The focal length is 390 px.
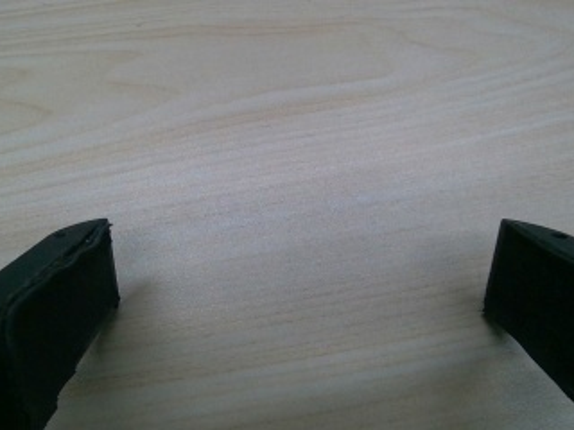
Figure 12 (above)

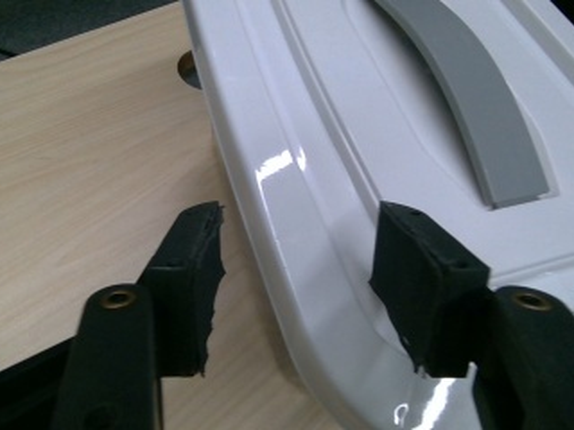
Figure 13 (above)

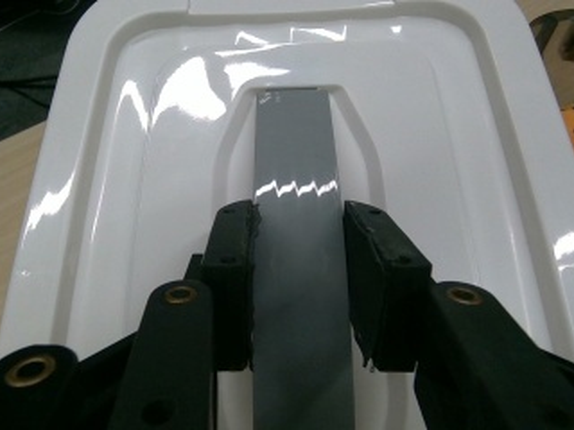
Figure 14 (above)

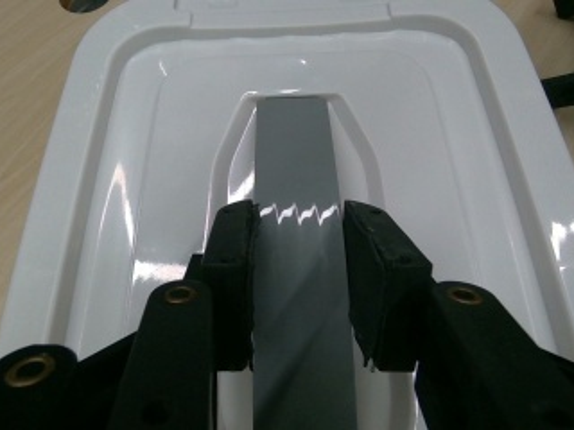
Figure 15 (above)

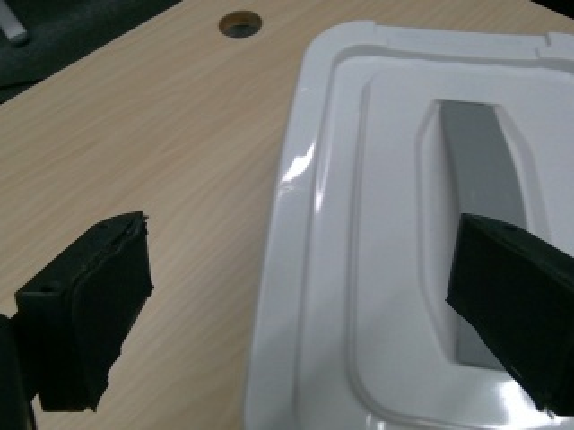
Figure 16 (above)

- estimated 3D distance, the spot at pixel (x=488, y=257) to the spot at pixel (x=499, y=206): 4.3 inches
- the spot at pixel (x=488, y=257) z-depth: 3.3 inches
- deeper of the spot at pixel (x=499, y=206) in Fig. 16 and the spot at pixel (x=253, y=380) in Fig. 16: The spot at pixel (x=499, y=206) in Fig. 16
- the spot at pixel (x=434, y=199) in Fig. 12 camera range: 4.9 inches
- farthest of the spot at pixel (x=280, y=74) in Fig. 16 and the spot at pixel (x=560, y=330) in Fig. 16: The spot at pixel (x=280, y=74) in Fig. 16
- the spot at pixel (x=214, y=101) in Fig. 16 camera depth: 14.9 inches
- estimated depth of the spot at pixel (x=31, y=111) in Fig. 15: 11.6 inches
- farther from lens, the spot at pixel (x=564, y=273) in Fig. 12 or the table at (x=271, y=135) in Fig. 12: The table at (x=271, y=135) in Fig. 12
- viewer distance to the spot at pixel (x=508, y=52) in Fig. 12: 5.9 inches
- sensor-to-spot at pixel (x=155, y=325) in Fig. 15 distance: 2.4 inches
